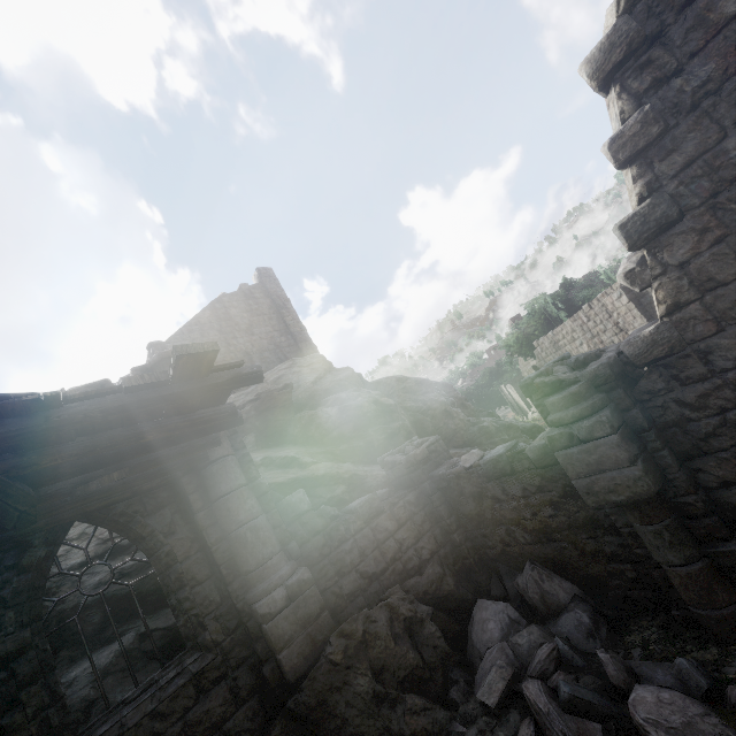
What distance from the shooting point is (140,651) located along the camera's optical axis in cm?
689

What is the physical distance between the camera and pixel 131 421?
4.11 metres

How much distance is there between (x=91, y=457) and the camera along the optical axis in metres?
4.27

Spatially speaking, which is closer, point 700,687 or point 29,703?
point 700,687

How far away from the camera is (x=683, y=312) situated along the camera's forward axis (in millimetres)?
4789

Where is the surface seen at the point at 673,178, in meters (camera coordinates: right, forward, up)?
(3.76, 4.53, 2.33)

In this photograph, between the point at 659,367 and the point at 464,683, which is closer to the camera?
the point at 659,367

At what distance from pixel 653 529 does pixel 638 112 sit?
5535 mm

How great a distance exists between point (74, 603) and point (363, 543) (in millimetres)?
5741

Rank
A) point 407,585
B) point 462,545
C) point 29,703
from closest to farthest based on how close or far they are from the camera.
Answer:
point 29,703, point 407,585, point 462,545

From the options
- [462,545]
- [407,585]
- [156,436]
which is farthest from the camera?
[462,545]

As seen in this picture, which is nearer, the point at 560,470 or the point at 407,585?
the point at 560,470

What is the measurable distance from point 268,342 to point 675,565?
23848 mm

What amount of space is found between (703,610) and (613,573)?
58.3 inches

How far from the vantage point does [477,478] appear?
8.12 meters

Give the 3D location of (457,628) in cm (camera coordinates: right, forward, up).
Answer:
(185, 762, -540)

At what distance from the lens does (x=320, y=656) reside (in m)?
5.74

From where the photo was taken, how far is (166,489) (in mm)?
6586

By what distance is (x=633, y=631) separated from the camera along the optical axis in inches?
234

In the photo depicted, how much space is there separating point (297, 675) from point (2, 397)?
5579mm

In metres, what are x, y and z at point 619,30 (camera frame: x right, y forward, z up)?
(3.04, 4.45, 4.08)

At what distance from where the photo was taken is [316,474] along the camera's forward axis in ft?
36.5

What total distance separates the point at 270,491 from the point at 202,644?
2567 mm
